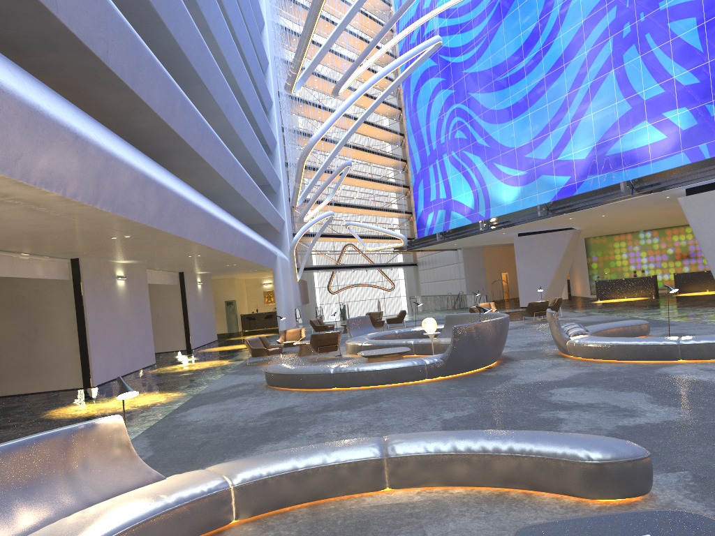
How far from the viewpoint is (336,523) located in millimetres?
4914

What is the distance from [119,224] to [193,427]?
13.4 ft

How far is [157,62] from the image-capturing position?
40.3 ft

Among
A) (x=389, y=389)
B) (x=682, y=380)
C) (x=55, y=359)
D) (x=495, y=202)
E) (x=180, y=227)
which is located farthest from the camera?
(x=495, y=202)

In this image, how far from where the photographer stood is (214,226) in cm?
1680

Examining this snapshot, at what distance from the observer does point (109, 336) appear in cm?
1774

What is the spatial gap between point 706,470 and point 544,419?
8.17ft

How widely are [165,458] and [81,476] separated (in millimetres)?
2936

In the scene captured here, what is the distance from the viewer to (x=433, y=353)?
15.3 metres

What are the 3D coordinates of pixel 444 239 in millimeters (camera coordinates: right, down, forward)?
(4966, -2863, 35350)

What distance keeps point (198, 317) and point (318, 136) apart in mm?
10415

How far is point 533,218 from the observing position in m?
27.1

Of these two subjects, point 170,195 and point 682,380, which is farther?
point 170,195

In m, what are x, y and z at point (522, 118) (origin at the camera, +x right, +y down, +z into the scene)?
(7.95, -8.20, 29.81)

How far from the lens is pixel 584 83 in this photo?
25.5 meters

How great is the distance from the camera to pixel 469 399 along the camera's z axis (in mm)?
9457

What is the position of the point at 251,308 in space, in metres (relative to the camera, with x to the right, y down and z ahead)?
(-7.56, 1.40, 43.96)

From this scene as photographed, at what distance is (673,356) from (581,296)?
3052cm

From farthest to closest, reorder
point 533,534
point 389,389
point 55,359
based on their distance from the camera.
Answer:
point 55,359 > point 389,389 > point 533,534

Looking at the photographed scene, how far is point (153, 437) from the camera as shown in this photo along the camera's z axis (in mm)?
9016

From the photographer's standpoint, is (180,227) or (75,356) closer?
(180,227)

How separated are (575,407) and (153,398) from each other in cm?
880

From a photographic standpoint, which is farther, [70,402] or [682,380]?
[70,402]
